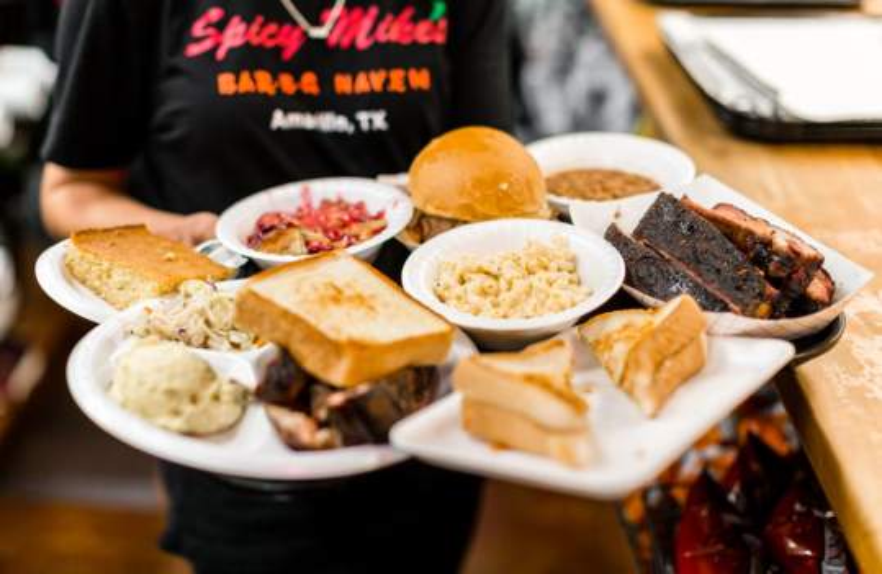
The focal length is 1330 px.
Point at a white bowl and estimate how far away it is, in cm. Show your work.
Location: (508, 239)
Edge pixels: (401, 277), (624, 273)
Span in the image = √((624 - 401)² + (277 - 273)²) = 223 px
Actual span ≈ 14.6 cm
Depth = focal length × actual span / span in the image = 1330 × 14.6 / 223 = 87.1 cm
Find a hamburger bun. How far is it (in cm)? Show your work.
Location: (477, 177)
Edge pixels: (411, 170), (544, 183)
Span in the image = √((544 - 411)² + (183 - 170)²) = 134 px
Actual span ≈ 9.3 cm
Depth = focal length × actual span / span in the image = 1330 × 9.3 / 134 = 92.3 cm
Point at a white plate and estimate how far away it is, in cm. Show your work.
Location: (225, 447)
Edge pixels: (71, 388), (401, 460)
Span in the image = √((401 - 71)² + (460 - 388)²) = 338 px
Actual span ≈ 19.1 cm
Depth = focal length × actual span / span in the image = 1330 × 19.1 / 338 = 75.2 cm
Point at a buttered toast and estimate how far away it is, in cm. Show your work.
Location: (341, 319)
Edge pixels: (239, 293), (449, 347)
Span in the image = √((449 - 239)² + (347 - 293)²) = 217 px
Actual span ≈ 12.7 cm
Depth = focal length × actual span / span in the image = 1330 × 12.7 / 217 = 77.8 cm
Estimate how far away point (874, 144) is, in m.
1.137
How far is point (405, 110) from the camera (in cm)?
112.4
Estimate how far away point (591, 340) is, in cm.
81.1
